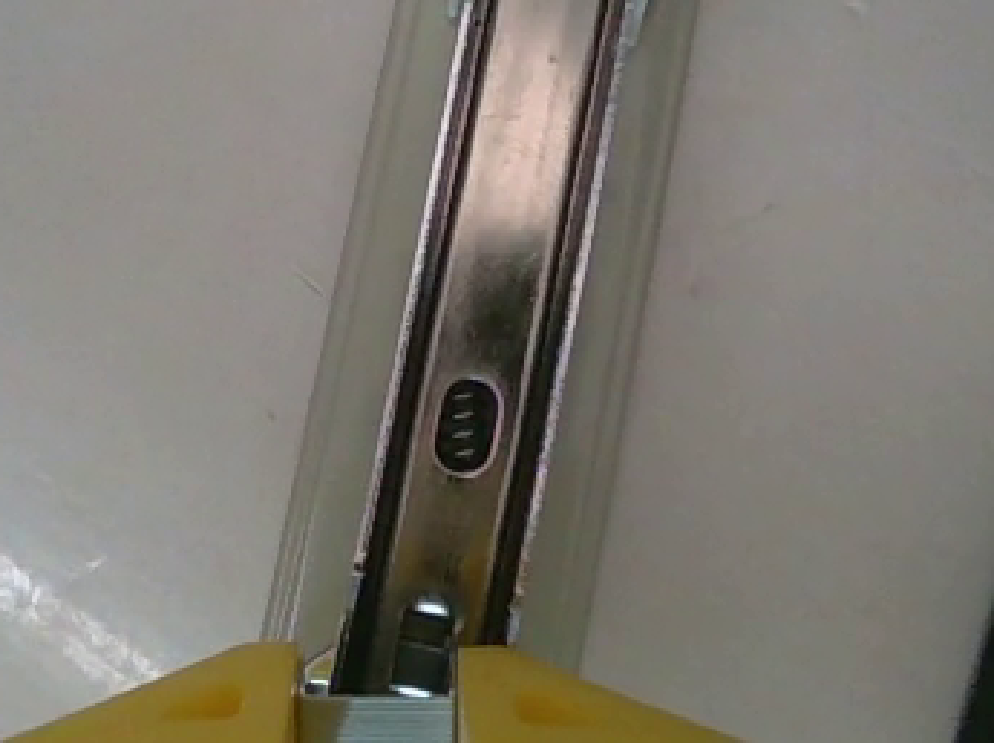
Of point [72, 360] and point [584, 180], point [72, 360] is lower.
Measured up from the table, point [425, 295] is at 2.8 cm.
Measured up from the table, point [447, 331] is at 2.7 cm.
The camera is 13.5 cm above the table.
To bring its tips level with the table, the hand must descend 4.1 cm.
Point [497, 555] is 2.9 cm above the table.
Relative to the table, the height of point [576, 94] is 2.7 cm.
